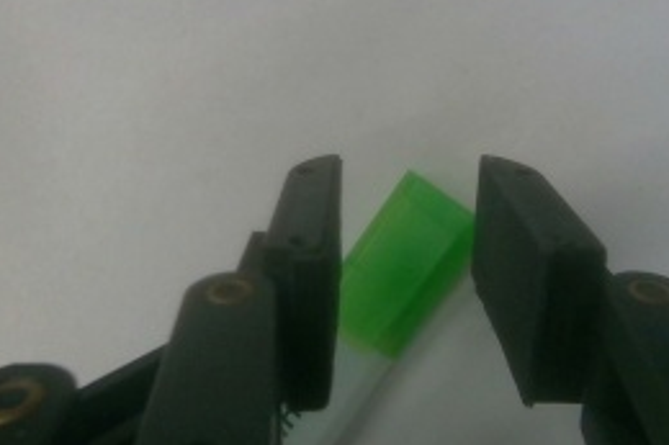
distance from camera to the green cap at pixel [407, 258]: 14.3 cm
width of the green cap at pixel [407, 258] in scene: 2.6 cm
the green cap at pixel [407, 258] end-to-end length: 4.4 cm
